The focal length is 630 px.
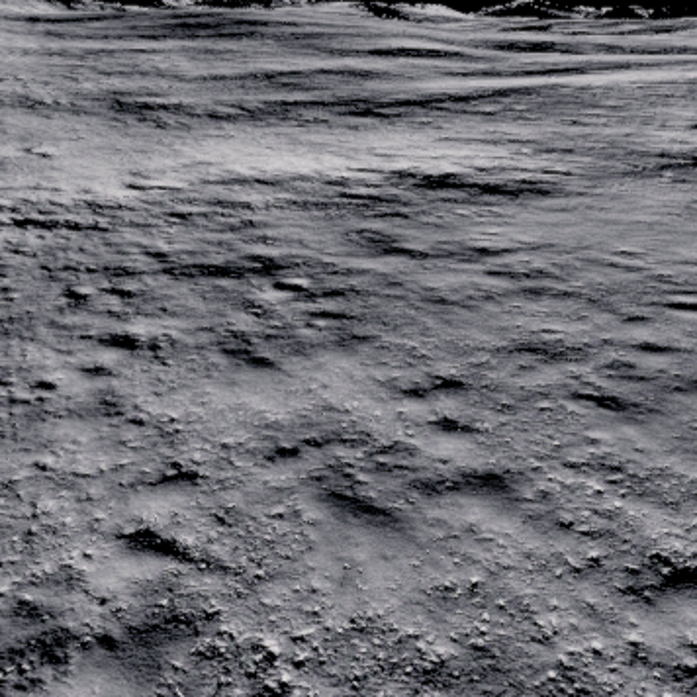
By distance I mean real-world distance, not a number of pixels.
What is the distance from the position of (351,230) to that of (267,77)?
36.4 metres

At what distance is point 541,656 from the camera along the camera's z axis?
5.99m

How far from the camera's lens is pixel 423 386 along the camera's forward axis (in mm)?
9825

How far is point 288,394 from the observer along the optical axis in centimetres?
982

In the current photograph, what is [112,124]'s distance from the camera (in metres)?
31.9

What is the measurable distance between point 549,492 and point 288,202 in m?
14.1

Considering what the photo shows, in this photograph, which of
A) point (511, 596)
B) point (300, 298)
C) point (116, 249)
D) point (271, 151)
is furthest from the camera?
point (271, 151)

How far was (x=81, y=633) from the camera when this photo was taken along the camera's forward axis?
6.47m

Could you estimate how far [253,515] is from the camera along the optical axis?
7.67 meters

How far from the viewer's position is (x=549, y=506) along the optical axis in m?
7.53

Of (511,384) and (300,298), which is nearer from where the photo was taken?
(511,384)

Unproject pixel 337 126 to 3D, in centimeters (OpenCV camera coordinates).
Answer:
(-54, -1181, 3175)

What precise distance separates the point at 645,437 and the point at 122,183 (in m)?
19.5

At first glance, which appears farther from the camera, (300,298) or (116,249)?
(116,249)

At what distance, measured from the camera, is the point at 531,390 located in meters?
9.58

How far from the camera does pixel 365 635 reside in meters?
6.29

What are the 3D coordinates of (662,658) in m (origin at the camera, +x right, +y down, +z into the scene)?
(2.81, 2.71, 5.90)

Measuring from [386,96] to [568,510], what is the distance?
119 feet

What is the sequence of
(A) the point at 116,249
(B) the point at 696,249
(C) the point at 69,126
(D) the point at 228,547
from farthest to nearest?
1. (C) the point at 69,126
2. (A) the point at 116,249
3. (B) the point at 696,249
4. (D) the point at 228,547

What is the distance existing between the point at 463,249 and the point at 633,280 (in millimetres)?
4026

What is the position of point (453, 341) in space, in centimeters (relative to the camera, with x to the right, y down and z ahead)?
(185, -19, 1101)

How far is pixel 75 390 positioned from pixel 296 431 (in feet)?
12.4

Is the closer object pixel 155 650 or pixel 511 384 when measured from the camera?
pixel 155 650
